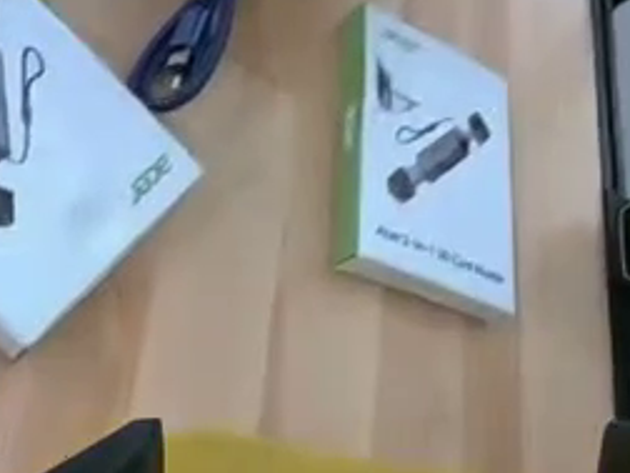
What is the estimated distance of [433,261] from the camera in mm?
308

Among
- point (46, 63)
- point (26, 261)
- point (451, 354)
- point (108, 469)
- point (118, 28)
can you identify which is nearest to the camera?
point (108, 469)

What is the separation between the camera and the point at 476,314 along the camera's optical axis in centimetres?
32.7

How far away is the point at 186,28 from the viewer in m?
0.29

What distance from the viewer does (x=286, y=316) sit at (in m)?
0.28

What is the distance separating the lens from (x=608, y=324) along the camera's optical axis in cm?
38.7

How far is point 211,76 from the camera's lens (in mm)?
294

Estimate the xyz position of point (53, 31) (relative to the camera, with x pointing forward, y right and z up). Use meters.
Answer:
(0.245, -0.077, 0.060)

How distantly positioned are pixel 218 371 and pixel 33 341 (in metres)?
0.06

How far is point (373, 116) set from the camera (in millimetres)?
319

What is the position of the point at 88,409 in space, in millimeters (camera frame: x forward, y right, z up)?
(226, -64, -49)

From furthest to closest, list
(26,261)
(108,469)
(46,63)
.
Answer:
(46,63), (26,261), (108,469)

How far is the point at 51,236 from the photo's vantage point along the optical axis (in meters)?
0.22

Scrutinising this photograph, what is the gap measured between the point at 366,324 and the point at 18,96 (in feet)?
0.46

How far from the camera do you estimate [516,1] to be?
437 millimetres

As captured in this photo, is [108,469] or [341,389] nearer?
[108,469]

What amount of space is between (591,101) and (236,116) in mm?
236

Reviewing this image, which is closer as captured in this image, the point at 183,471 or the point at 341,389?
the point at 183,471

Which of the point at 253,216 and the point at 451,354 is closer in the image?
the point at 253,216

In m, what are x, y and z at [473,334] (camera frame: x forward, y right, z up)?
(0.329, 0.065, -0.040)

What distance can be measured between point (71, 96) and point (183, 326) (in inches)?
2.99

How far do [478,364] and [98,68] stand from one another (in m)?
0.18

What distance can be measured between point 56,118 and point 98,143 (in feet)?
0.04
